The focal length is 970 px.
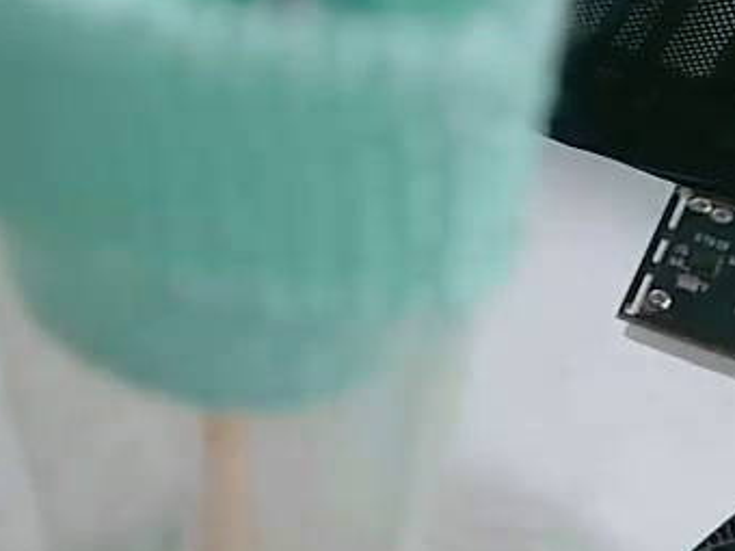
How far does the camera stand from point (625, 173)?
0.487 metres

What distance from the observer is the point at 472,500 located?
0.311 m

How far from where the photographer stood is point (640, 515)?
12.90 inches

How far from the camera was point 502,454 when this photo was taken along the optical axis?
1.082 ft

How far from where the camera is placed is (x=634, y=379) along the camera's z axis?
378mm

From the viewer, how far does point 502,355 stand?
0.368 metres

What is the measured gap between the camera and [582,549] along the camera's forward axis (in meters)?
0.310

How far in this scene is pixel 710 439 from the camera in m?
0.365

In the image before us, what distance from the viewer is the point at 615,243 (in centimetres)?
44.2

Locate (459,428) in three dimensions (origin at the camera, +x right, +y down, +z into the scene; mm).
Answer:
(31, 52, 333)

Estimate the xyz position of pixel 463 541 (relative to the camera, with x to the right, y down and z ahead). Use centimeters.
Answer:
(2.9, 8.1, 29.8)

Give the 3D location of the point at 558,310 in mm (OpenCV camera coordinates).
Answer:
(75, 14, 396)
